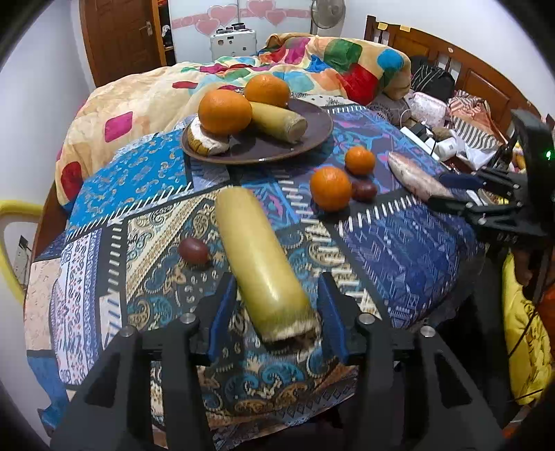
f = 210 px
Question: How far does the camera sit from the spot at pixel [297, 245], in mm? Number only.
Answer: 161

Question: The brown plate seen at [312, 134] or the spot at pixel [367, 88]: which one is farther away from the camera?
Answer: spot at pixel [367, 88]

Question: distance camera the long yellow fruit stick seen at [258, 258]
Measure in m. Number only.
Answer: 0.119

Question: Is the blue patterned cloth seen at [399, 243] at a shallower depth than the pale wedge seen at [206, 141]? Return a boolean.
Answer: True

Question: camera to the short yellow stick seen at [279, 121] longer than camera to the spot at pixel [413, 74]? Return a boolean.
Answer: False

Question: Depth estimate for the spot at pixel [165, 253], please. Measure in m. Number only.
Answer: 0.158

